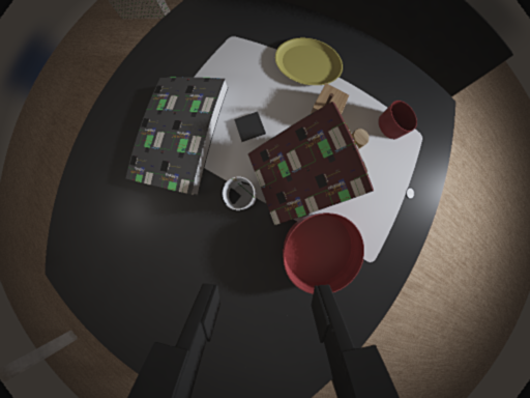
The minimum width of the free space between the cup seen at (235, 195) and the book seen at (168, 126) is 63 mm.
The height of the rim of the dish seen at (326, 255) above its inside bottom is 49 mm.
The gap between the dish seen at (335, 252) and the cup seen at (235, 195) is 73 mm.
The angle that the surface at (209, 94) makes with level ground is 0 deg.
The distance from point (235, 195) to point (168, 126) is 187 mm.
